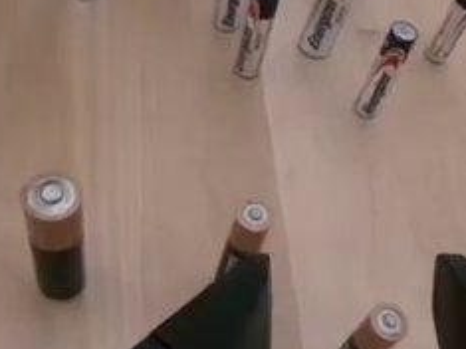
Operator: Estimate the distance that separates the copper-and-black battery seen at <48, 193> and the copper-topped battery seen at <252, 225>.
Options: 1 cm | 5 cm | 3 cm
Robot: 5 cm
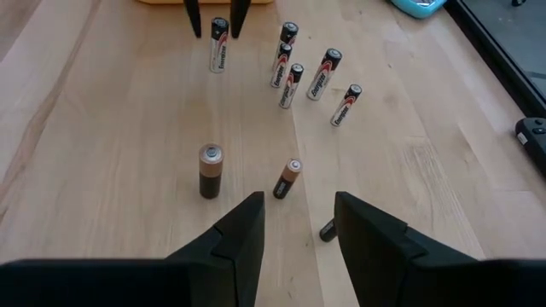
Operator: Estimate the distance that separates the black remote seen at <530, 126> and the copper-topped battery seen at <211, 153>.
Options: 17 cm | 33 cm | 9 cm
Robot: 33 cm
